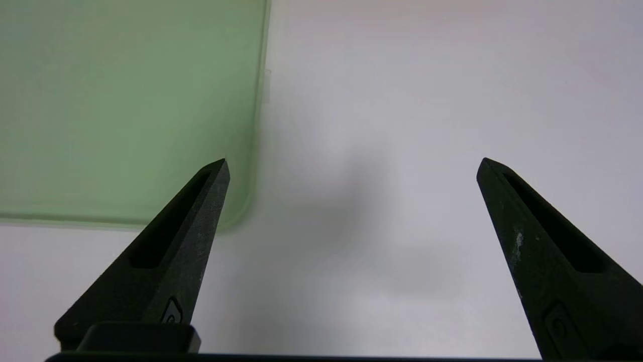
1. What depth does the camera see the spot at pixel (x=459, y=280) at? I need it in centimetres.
Its depth is about 23.8 centimetres.
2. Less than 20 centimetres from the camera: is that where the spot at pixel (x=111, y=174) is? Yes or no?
No
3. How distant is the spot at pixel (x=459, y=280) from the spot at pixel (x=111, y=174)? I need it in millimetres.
~285 millimetres
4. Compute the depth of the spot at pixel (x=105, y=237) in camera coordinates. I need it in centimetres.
Roughly 25.4 centimetres.
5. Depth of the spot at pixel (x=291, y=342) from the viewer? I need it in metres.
The camera is 0.234 metres from the spot at pixel (x=291, y=342).
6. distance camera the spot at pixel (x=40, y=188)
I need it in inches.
It's 10.4 inches away.
